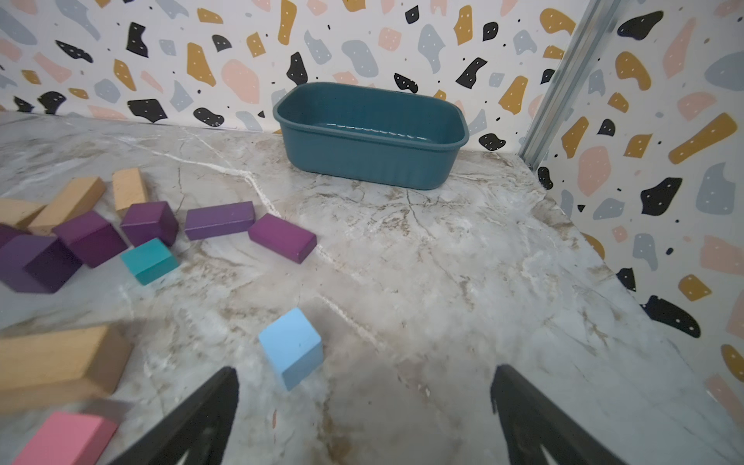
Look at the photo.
(1) Which is closest to the pincers, the plain wooden block at (63,367) or the teal cube at (151,260)?
Solution: The plain wooden block sits closer.
(2) How far is the magenta-toned purple brick at (275,233) beyond where the jaws currently end, along the gripper axis?
Solution: I'd say 160 mm.
(3) Left or right of the claw is the magenta-toned purple brick at (275,233)?
Solution: Left for the magenta-toned purple brick at (275,233).
